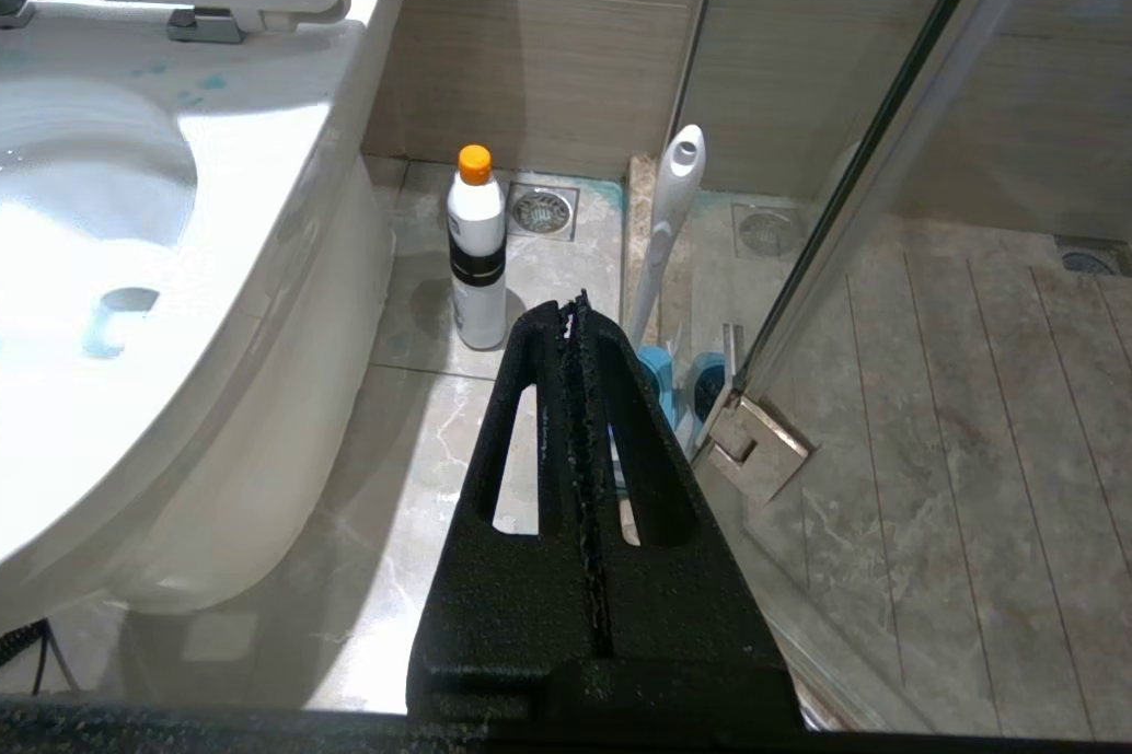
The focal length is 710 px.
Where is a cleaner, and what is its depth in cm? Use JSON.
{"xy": [478, 251], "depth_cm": 74.8}
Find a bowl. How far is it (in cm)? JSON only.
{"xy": [11, 328], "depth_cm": 60.4}
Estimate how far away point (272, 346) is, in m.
0.494
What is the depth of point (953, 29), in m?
0.261
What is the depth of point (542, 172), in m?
1.063
